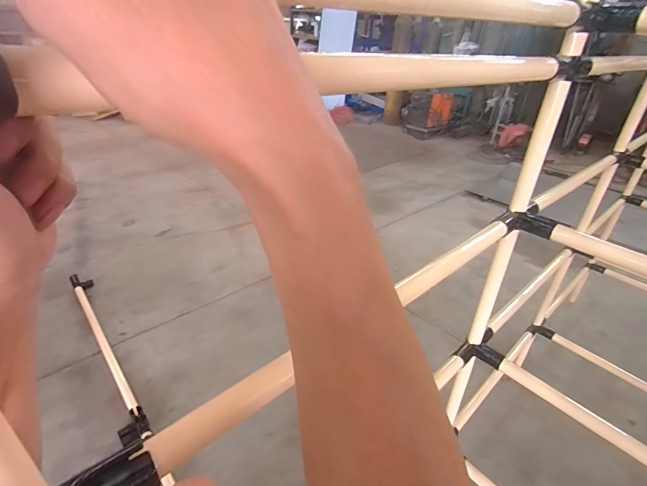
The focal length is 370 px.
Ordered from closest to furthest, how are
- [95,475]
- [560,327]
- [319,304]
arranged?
[319,304]
[95,475]
[560,327]

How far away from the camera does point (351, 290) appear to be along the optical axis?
11.6 cm

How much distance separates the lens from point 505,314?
0.861m

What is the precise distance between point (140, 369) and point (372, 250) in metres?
1.491

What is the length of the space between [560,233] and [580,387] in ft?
3.545

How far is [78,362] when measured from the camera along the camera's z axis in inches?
52.85

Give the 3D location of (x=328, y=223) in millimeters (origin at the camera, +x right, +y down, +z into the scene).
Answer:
(1, -6, 113)

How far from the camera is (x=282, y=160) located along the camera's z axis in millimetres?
108

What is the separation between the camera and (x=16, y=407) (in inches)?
8.46

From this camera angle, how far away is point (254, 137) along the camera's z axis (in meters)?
0.106

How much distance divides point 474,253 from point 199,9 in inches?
19.64

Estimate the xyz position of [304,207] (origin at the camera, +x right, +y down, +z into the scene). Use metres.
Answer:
(-0.006, -0.011, 0.111)

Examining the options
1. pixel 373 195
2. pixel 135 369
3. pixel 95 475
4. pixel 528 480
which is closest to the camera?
pixel 95 475

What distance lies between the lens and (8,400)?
208 mm

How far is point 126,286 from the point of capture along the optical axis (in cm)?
171.7

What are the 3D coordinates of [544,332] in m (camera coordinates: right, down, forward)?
(0.779, 0.315, 1.305)

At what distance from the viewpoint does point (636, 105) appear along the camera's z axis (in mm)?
971

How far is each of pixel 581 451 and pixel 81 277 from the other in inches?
79.52

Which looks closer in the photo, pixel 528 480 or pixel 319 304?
pixel 319 304

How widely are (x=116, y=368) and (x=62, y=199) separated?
4.547 feet

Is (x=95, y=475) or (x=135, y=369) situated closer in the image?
(x=95, y=475)

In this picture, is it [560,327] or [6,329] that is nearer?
[6,329]

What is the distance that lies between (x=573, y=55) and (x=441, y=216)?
1.992 meters
